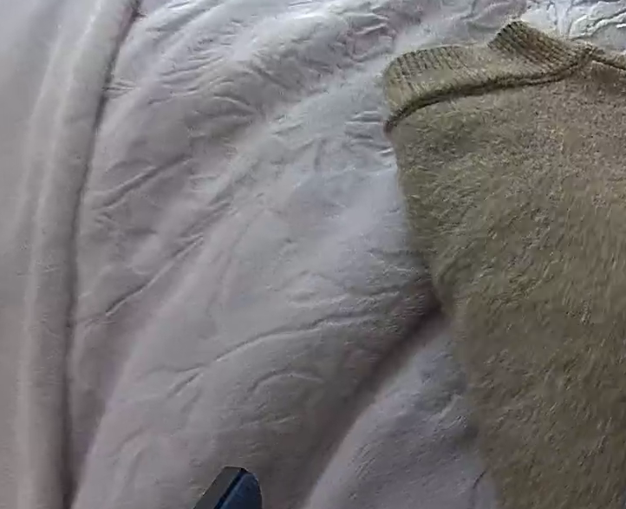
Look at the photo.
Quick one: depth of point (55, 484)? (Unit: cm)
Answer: The depth is 20.8 cm.
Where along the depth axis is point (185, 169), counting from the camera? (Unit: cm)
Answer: Close to 22.5 cm.
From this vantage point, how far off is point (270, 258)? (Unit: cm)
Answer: Point (270, 258) sits about 20.0 cm away.
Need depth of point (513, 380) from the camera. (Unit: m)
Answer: It's 0.145 m away.
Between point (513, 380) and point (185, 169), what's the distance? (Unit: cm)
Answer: I get 15.7 cm.
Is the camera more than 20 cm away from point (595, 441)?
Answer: No
